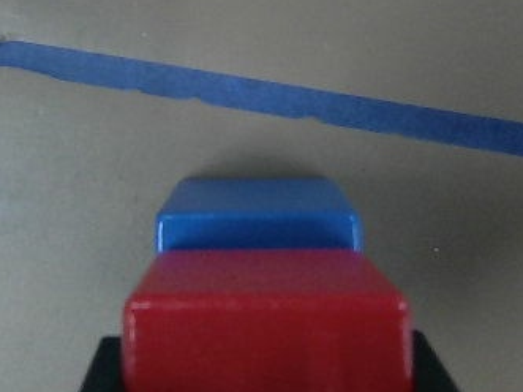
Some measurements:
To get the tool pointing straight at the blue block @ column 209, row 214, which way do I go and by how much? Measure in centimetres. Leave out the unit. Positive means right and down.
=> -1, -3
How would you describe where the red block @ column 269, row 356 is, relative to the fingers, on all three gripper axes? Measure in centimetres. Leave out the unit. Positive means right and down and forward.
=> 0, -1, -2
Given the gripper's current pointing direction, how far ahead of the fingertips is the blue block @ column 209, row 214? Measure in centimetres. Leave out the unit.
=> 2
